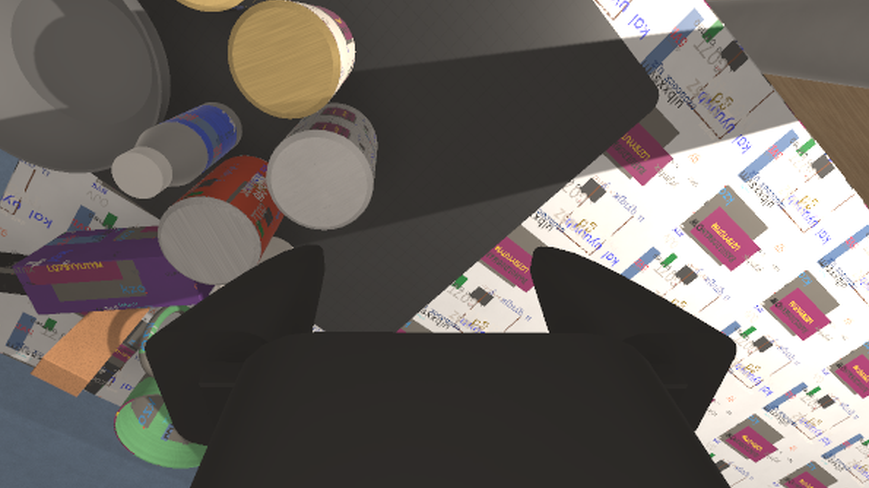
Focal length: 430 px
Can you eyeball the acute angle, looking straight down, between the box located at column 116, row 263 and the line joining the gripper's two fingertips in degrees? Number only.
4
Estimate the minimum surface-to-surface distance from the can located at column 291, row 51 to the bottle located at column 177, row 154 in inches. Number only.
2.3
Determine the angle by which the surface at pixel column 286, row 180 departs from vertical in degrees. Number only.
90
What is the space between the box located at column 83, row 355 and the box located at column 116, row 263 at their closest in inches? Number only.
0.4
